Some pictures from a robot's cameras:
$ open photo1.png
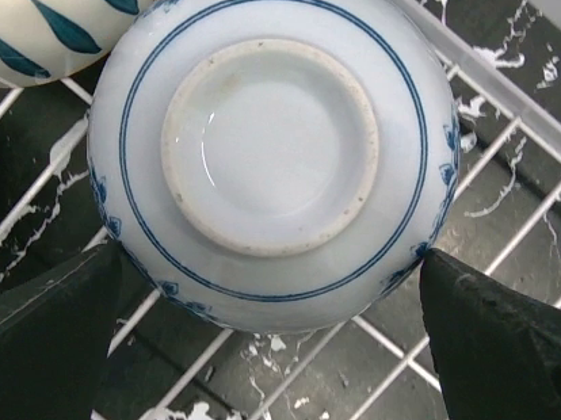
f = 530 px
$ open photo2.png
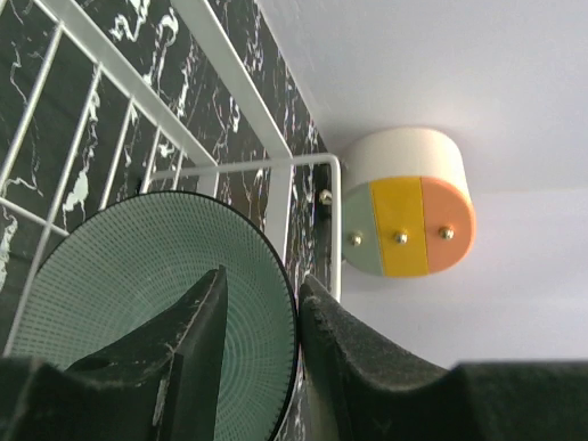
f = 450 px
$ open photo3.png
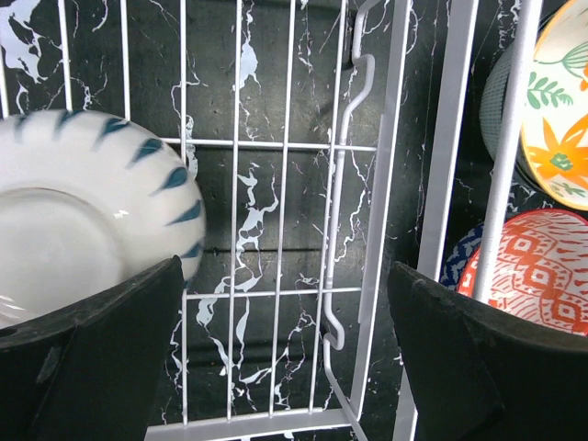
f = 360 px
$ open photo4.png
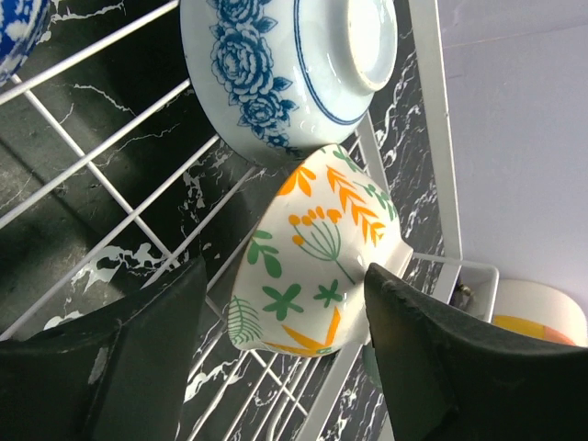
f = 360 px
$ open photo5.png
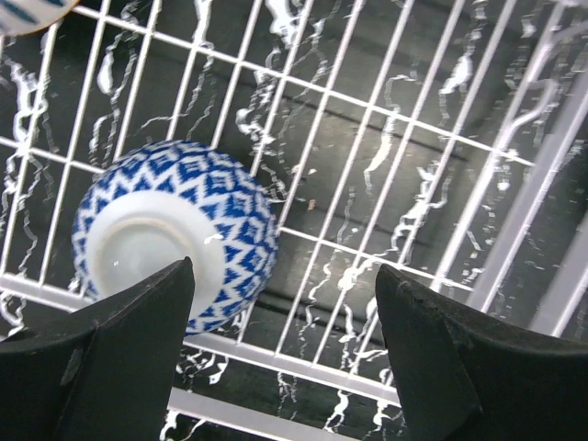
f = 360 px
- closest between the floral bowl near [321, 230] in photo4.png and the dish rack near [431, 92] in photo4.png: the floral bowl
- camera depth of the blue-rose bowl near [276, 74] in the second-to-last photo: 0.139 metres
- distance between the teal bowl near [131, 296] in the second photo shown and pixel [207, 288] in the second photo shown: 0.050 metres
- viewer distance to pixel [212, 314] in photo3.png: 0.249 metres
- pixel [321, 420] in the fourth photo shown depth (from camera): 0.259 metres
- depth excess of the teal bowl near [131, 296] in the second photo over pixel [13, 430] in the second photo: 0.124 metres
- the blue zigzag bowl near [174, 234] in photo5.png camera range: 0.164 metres
